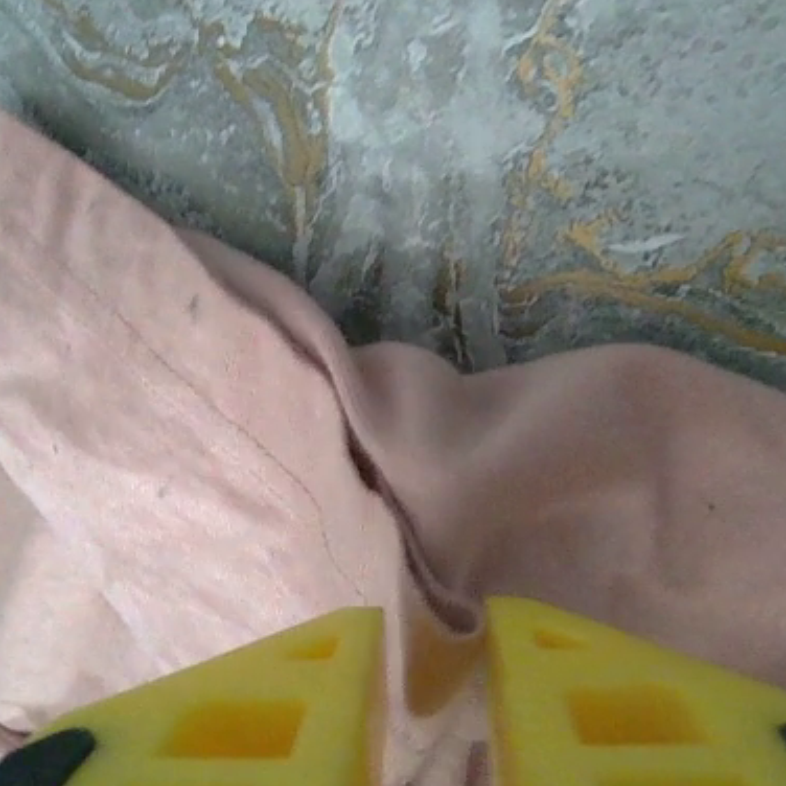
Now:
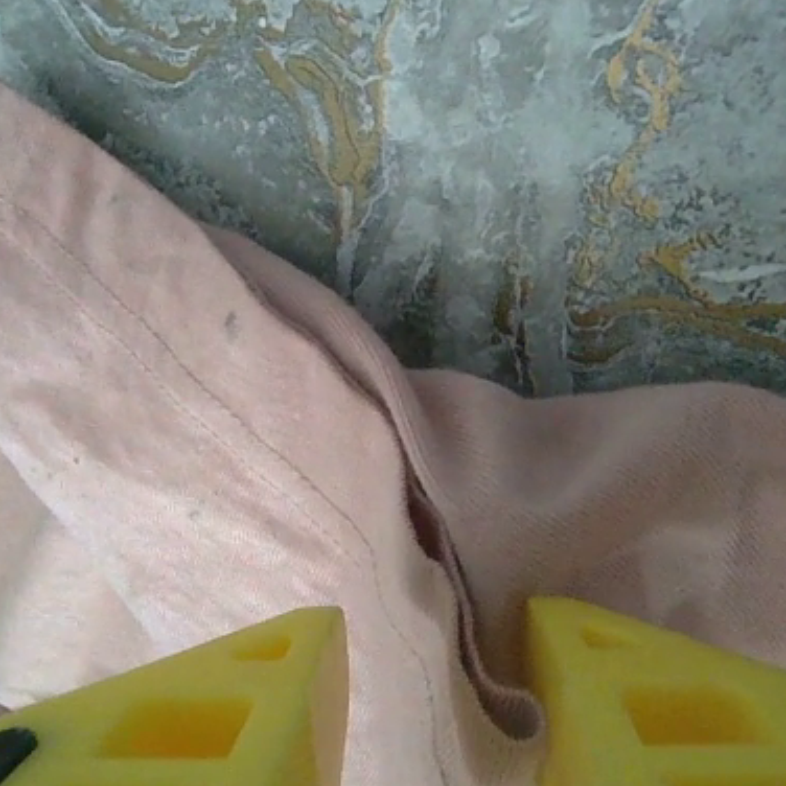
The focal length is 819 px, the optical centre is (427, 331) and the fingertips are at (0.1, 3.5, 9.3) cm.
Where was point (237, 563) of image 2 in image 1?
[203, 538]
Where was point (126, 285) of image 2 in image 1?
[101, 280]
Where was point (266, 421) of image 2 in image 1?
[226, 395]
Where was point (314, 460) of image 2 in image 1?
[268, 428]
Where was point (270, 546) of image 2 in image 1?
[232, 518]
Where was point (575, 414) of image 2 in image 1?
[509, 385]
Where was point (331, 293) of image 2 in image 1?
[286, 280]
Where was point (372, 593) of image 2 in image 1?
[323, 553]
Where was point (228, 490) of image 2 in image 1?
[194, 465]
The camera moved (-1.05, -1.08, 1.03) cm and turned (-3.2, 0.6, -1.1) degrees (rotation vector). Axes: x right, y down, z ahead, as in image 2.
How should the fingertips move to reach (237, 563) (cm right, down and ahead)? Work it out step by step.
Same point in image 1: (203, 538)
Lens distortion: small
Corrected for the turn = (203, 538) rotated by (3.2, -0.6, 1.1) degrees = (193, 486)
Disparity in y = 486 - 563 = -77 px
Pixels from centre = 486 - 331 = 155 px
Depth = (focal length · move down - pixels from centre · move ahead) / disparity = (819 · (-1.08) - 155 · 1.03) / (-77) = (-884.52 - 159.65) / (-77) = -1044.17 / (-77) = 13.6 cm
Right of the camera = (x - centre x) · depth / focal length = (237 - 427) · 13.6 / 819 = -3.2 cm
Down from the camera = (y - centre y) · depth / focal length = (563 - 331) · 13.6 / 819 = 3.9 cm
Offset = (right, down, depth) - fingertips = (-3.2, 3.9, 13.6) - (0.1, 3.5, 9.3) = (-3.3, 0.4, 4.3) cm
Would the fingertips close on that exact spot? no
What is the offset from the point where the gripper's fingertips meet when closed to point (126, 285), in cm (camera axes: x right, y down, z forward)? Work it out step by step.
Same point in image 1: (101, 280)
Lens distortion: small
Corrected for the turn = (101, 280) rotated by (3.2, -0.6, 1.1) degrees = (91, 227)
Disparity in y = 227 - 285 = -58 px
Pixels from centre = 227 - 331 = -104 px
Depth = (focal length · move down - pixels from centre · move ahead) / disparity = (819 · (-1.08) - (-104) · 1.03) / (-58) = (-884.52 - (-107.12)) / (-58) = -777.4 / (-58) = 13.4 cm
Right of the camera = (x - centre x) · depth / focal length = (126 - 427) · 13.4 / 819 = -4.9 cm
Down from the camera = (y - centre y) · depth / focal length = (285 - 331) · 13.4 / 819 = -0.8 cm
Offset = (right, down, depth) - fingertips = (-4.9, -0.8, 13.4) - (0.1, 3.5, 9.3) = (-5.0, -4.3, 4.1) cm
Would the fingertips close on that exact spot? no
